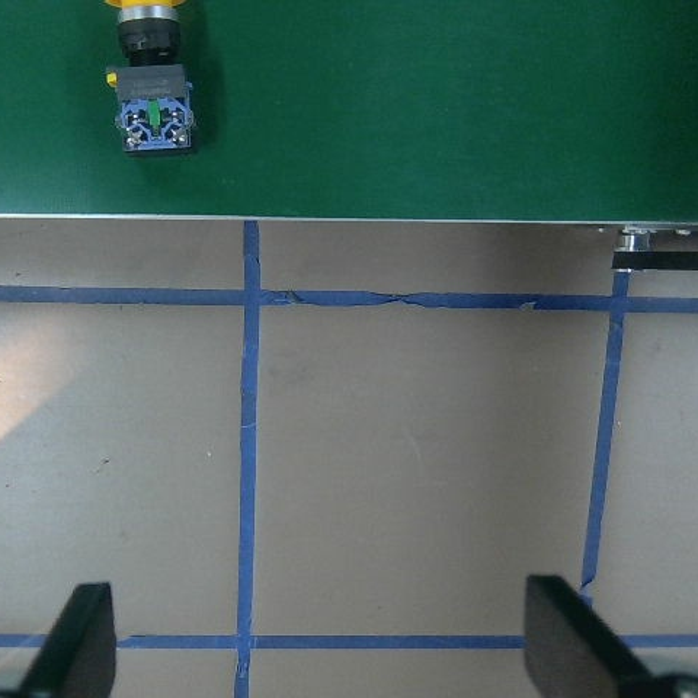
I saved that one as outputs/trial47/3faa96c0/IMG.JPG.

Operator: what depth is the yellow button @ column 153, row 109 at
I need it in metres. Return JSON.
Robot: {"value_m": 0.314}
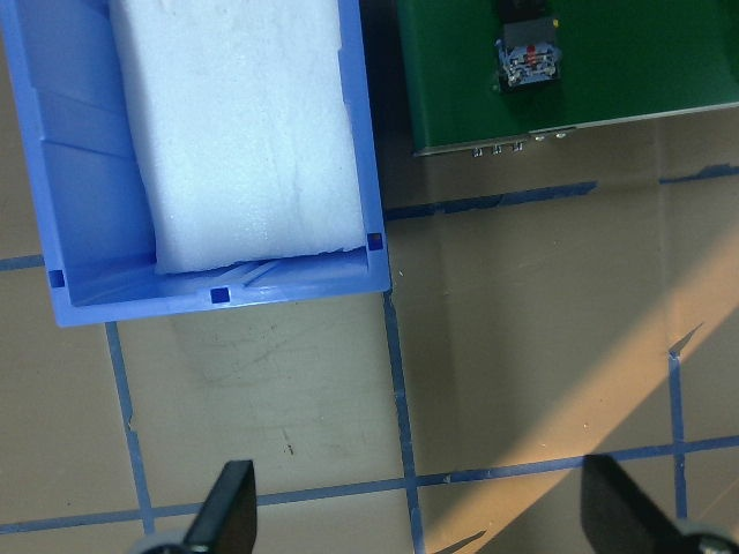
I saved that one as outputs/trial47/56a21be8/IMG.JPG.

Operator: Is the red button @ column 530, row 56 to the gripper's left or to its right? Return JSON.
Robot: {"value": "right"}
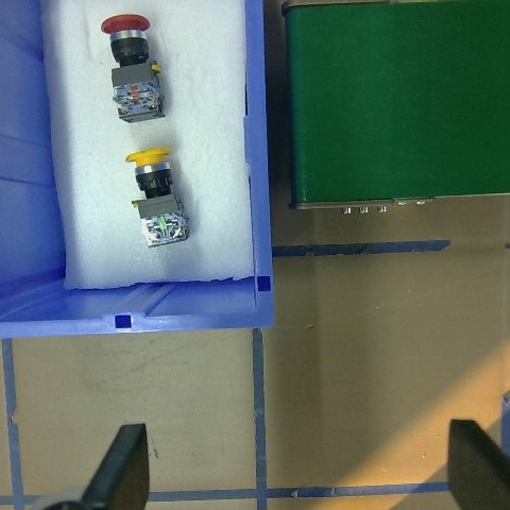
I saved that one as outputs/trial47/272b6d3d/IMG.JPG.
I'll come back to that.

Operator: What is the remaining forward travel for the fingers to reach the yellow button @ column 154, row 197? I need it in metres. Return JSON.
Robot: {"value_m": 0.260}
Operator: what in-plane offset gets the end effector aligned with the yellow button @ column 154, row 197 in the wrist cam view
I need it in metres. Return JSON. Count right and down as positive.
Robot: {"right_m": -0.099, "down_m": -0.078}
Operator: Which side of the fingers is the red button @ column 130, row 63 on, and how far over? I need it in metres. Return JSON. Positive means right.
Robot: {"right_m": -0.117}
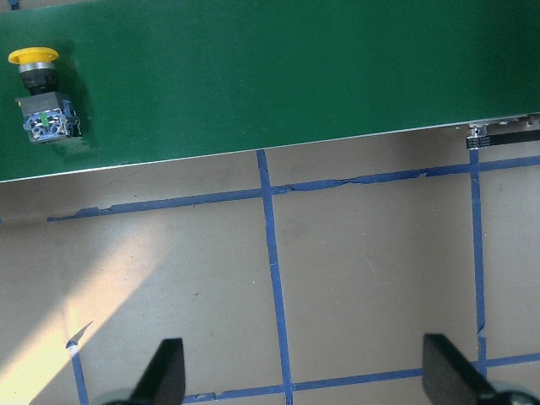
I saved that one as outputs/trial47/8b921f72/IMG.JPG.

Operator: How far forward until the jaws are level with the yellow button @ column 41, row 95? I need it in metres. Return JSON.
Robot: {"value_m": 0.193}
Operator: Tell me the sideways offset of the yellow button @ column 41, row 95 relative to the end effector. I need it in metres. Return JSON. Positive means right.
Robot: {"right_m": -0.211}
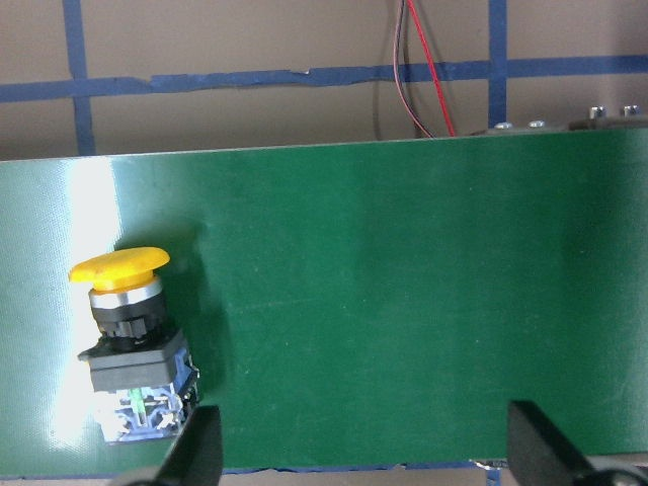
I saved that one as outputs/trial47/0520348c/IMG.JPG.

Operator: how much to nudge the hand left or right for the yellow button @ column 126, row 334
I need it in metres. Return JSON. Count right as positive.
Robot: {"right_m": -0.093}
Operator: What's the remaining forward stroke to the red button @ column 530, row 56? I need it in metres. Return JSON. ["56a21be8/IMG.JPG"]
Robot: {"value_m": 0.217}
